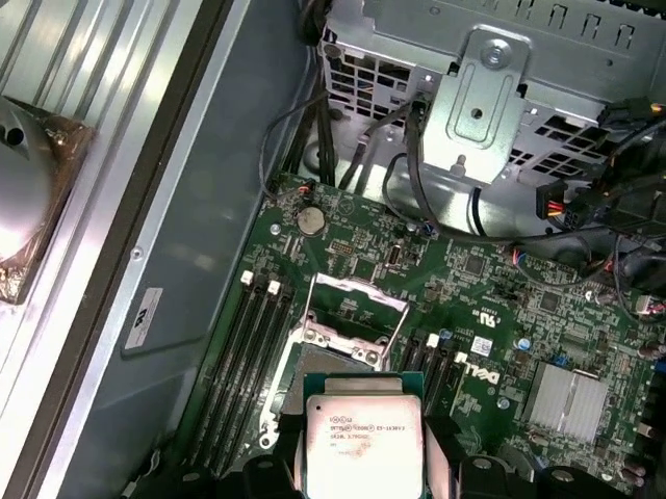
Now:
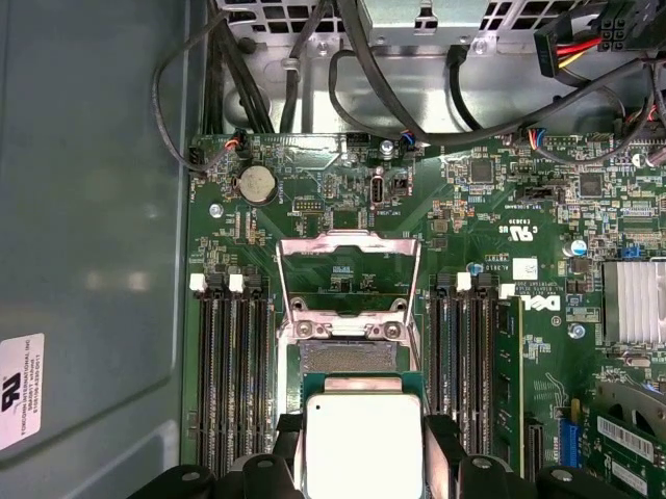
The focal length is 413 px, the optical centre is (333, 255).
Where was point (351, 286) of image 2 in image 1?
[353, 316]
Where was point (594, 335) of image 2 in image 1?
[515, 410]
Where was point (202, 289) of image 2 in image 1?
[248, 283]
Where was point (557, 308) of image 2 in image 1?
[495, 382]
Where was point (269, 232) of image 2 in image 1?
[307, 257]
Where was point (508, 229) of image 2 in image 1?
[479, 313]
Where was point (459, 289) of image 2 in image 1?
[428, 345]
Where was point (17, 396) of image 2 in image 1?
[141, 321]
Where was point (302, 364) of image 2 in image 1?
[299, 359]
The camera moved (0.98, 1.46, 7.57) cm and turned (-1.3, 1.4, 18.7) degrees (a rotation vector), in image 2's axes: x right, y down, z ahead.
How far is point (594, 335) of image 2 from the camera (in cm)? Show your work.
Same point in image 1: (515, 410)
Lens distortion: small
Without the rotation = (515, 410) rotated by (1.3, -1.4, -18.7) degrees = (540, 334)
Parallax in x = 540 - 594 = -54 px
Pixels from centre = 540 - 333 = 207 px
Depth = (focal length * move right - pixels from centre * move ahead) / parallax = (413 * 0.98 - 207 * 7.57) / (-54) = (404.74 - 1566.99) / (-54) = -1162.25 / (-54) = 21.5 cm
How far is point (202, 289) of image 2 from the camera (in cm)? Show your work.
Same point in image 1: (248, 283)
Lens distortion: small
Without the rotation = (248, 283) rotated by (1.3, -1.4, -18.7) degrees = (250, 301)
Parallax in x = 250 - 202 = 48 px
Pixels from centre = 250 - 333 = -83 px
Depth = (focal length * move right - pixels from centre * move ahead) / parallax = (413 * 0.98 - (-83) * 7.57) / 48 = (404.74 - (-628.31)) / 48 = 1033.05 / 48 = 21.5 cm
